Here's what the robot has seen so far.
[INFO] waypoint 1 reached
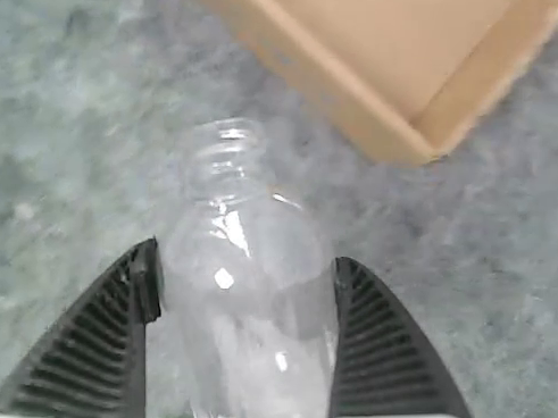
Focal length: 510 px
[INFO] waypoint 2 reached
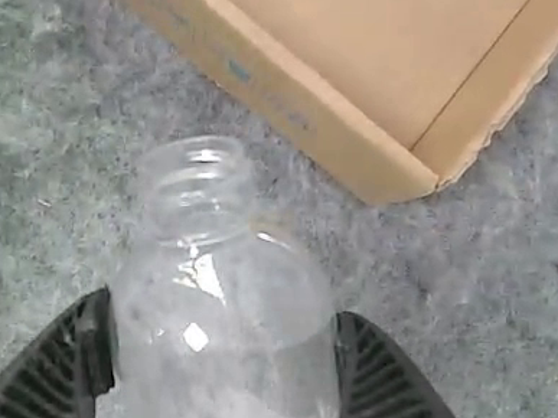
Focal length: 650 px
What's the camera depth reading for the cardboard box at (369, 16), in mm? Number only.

236

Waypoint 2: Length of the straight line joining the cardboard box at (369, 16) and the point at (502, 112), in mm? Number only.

71

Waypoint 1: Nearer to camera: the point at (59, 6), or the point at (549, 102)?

point at (59, 6)

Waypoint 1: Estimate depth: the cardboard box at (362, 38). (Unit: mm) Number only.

226

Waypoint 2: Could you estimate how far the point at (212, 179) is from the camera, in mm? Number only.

156

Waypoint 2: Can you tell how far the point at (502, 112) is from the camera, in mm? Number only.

187

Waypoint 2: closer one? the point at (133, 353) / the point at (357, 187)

point at (133, 353)

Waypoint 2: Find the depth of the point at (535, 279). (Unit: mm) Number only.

239

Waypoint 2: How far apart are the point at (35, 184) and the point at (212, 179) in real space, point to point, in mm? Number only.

83

